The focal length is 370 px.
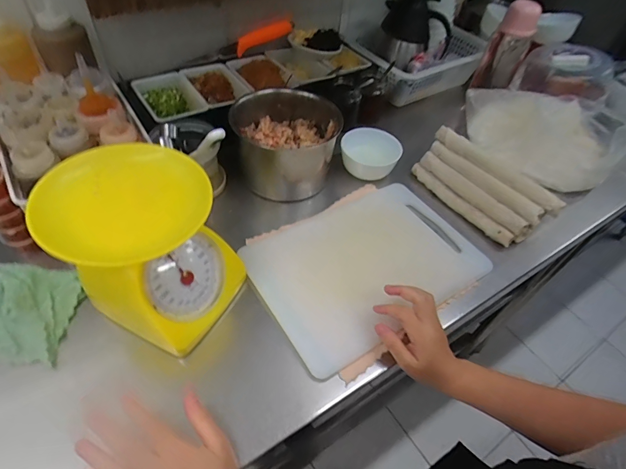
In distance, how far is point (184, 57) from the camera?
0.719m

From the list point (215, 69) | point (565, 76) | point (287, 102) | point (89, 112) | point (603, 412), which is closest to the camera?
point (603, 412)

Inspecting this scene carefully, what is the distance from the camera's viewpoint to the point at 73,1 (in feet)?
1.824

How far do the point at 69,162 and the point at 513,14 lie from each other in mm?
940

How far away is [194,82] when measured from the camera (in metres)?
0.693

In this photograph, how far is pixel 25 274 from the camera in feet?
1.552

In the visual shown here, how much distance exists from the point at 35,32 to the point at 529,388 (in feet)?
2.543

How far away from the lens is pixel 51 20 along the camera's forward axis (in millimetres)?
517

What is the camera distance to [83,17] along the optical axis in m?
0.573

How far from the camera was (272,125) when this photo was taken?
1.939 ft

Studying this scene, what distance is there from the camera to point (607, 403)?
0.376 m

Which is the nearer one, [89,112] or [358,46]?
[89,112]

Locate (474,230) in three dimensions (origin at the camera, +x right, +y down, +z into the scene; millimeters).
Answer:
(265, -7, 614)

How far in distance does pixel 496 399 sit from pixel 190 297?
0.368m

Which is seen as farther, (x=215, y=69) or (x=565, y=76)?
(x=565, y=76)

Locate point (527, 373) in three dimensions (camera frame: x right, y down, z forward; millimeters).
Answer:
(855, 553, 1488)

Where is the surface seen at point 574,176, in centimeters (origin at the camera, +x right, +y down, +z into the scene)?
(48.5, -10.7, 69.3)

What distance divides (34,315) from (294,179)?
38.6cm

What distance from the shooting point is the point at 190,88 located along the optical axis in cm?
67.1

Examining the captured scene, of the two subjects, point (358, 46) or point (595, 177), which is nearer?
point (595, 177)

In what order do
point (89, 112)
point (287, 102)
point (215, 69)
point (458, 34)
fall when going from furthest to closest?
1. point (458, 34)
2. point (215, 69)
3. point (287, 102)
4. point (89, 112)

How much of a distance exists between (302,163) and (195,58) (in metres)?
0.352

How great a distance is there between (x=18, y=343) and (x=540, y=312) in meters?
1.737
